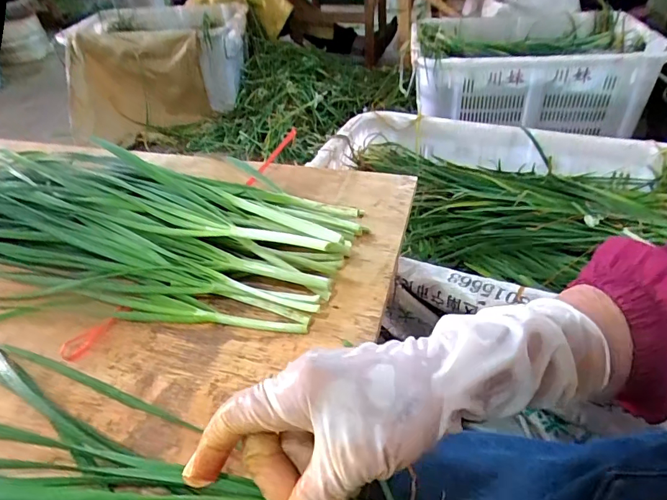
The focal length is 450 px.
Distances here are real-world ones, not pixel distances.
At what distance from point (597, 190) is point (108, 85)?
4.870 ft

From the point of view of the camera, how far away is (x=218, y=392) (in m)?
0.288

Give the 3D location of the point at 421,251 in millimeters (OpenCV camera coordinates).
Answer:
(149, 2, 760)

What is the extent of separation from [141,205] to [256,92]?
1.336 meters

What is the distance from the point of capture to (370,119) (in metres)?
0.920

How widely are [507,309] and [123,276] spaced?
0.277 meters

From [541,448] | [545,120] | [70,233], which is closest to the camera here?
[541,448]

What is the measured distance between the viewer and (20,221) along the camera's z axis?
1.275ft

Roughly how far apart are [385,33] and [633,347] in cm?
182.9

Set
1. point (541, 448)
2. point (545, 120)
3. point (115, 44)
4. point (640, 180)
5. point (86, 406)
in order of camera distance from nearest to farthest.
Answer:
point (86, 406)
point (541, 448)
point (640, 180)
point (545, 120)
point (115, 44)

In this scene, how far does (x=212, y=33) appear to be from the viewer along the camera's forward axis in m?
1.441

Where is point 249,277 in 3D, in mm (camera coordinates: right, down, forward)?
(-64, 21, 342)

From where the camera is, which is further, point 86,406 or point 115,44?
point 115,44

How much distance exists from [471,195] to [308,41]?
121.6 cm

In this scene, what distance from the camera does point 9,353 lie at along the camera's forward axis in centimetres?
31.5

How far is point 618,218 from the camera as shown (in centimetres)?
70.4

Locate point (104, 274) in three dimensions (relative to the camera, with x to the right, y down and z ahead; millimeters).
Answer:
(-177, 19, 351)

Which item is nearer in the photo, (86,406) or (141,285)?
(86,406)

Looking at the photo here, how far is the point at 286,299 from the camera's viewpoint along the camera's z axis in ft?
1.070

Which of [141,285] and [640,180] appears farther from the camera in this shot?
[640,180]

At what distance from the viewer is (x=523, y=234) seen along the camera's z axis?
0.720 m

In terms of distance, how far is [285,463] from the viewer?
230 mm

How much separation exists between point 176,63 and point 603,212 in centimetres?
136.2
